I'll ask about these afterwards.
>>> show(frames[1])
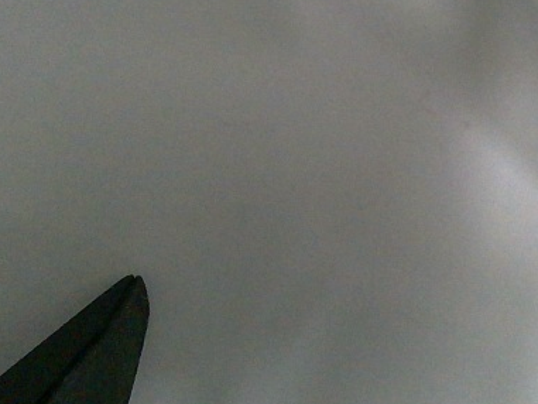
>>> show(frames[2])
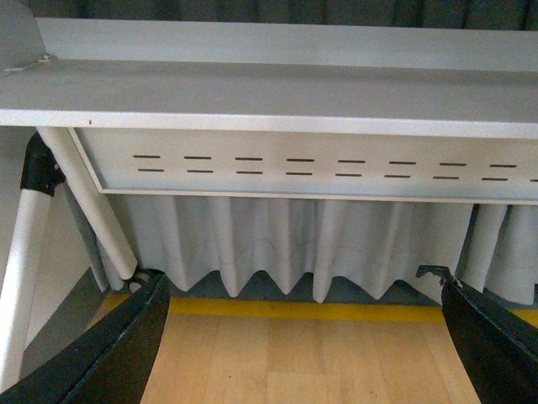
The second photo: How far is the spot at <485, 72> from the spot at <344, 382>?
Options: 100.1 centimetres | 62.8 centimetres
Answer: 62.8 centimetres
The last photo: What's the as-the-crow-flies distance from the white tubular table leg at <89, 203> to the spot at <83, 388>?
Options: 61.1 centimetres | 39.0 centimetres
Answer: 61.1 centimetres
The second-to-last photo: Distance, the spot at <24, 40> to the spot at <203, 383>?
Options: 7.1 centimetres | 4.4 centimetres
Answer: 7.1 centimetres
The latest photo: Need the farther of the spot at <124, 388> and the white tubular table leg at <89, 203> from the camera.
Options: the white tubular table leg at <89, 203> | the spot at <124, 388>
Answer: the white tubular table leg at <89, 203>
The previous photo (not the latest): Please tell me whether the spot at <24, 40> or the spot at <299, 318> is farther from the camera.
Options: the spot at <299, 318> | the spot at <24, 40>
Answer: the spot at <299, 318>
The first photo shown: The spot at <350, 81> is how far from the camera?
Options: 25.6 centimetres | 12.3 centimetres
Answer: 12.3 centimetres
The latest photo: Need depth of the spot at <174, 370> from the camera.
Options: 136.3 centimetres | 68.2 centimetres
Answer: 68.2 centimetres
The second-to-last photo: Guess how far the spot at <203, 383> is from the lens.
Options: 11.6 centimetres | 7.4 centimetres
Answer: 11.6 centimetres
